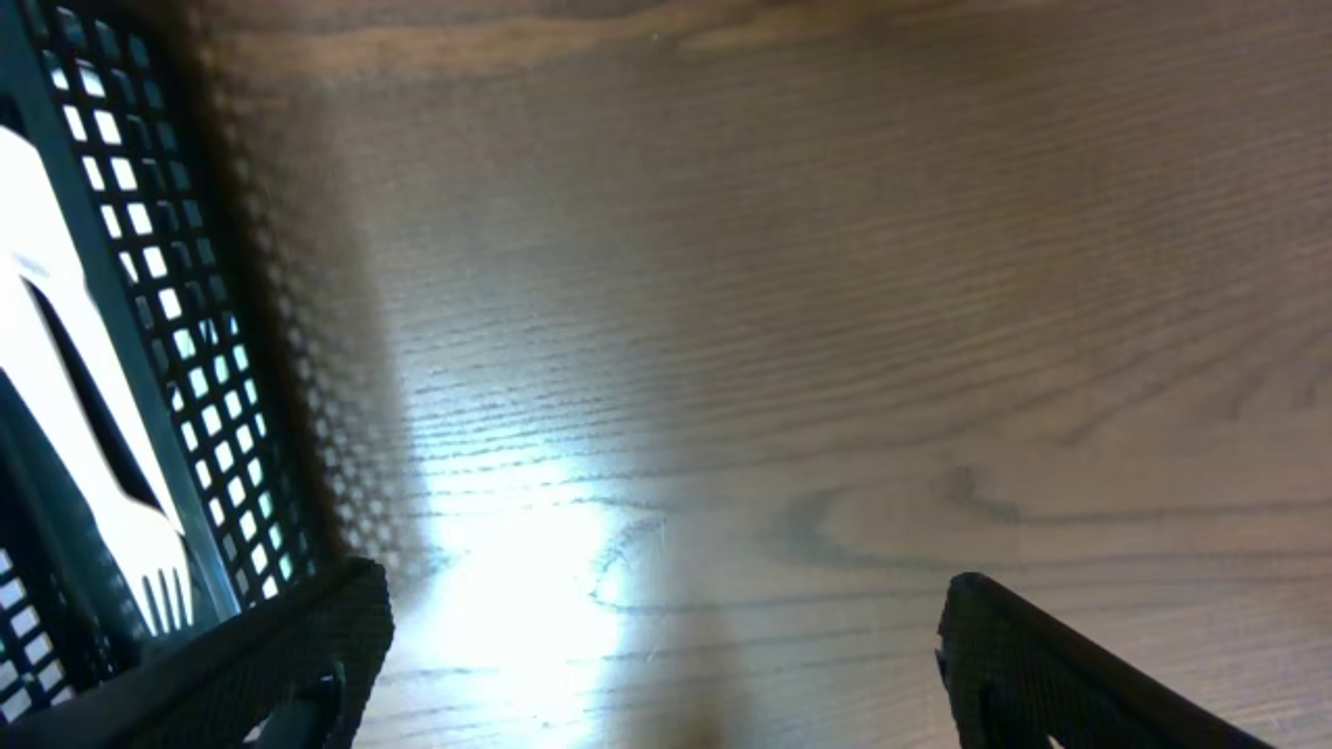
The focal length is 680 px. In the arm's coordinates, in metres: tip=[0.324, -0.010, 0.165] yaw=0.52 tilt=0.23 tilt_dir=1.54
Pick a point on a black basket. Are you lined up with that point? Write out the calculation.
Black basket: pixel (94, 94)
Spot straight below the gripper: (609, 355)
Error right in the picture ≈ -0.135 m
Error up in the picture ≈ 0.086 m
Picture right, in the arm's axes = (cos(yaw), sin(yaw)) = (cos(0.52), sin(0.52)) = (0.868, 0.497)
Picture up, in the arm's axes = (-sin(yaw), cos(yaw)) = (-0.497, 0.868)
Move = error right · picture right + error up · picture up = -0.135 · (0.868, 0.497) + 0.086 · (-0.497, 0.868) = (-0.160, 0.008) m
Goal = tip + move = (0.324, -0.010) + (-0.160, 0.008) = (0.164, -0.002) m
Distance to move = √((-0.160)² + 0.008²) = 0.160 m
Lined up (within 0.02 m)? 0.160 ≥ 0.02, so no
